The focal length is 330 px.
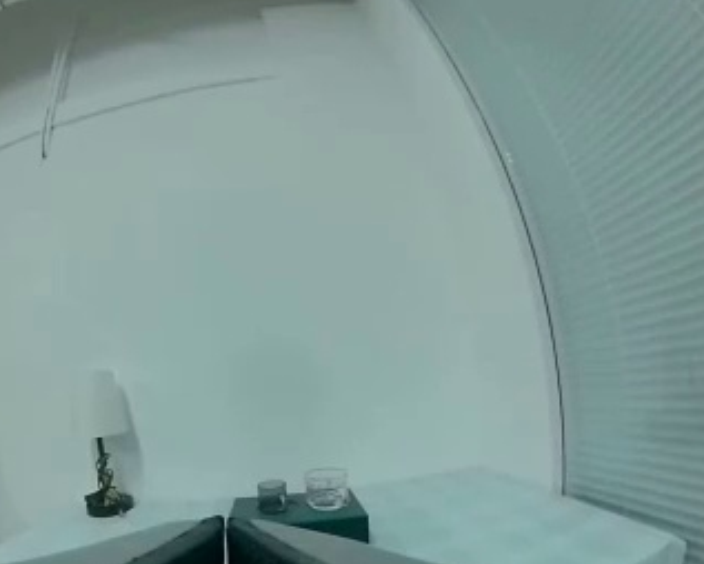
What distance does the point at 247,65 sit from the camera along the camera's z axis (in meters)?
1.188

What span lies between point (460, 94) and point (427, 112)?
7.66 inches

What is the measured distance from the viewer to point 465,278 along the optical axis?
103.2cm

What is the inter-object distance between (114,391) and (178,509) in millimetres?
355

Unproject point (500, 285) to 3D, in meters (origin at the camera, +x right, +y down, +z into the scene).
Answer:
(0.377, 0.000, 0.893)

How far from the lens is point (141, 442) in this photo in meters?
0.701

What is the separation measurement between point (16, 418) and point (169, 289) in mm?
649

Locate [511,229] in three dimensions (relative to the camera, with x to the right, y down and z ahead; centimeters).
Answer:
(38.3, -13.1, 84.7)

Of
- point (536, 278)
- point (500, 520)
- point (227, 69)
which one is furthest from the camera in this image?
point (227, 69)

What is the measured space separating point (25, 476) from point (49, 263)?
70.1cm

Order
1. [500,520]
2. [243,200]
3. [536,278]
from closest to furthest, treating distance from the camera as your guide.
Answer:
1. [500,520]
2. [536,278]
3. [243,200]

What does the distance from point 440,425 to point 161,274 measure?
0.905 meters

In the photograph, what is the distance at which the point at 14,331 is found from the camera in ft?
2.261

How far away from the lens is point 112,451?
2.197 feet

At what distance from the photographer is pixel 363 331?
945mm

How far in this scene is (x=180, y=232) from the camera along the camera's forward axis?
0.916m

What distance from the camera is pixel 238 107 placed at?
3.634ft

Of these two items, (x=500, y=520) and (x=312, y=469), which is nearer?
(x=500, y=520)

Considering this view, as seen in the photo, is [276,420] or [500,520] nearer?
[500,520]

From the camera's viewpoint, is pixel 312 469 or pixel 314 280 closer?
pixel 312 469

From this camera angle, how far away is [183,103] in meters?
1.077

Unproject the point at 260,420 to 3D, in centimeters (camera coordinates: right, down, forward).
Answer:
(-22.4, 36.0, 80.4)

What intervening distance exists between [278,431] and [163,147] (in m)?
0.981
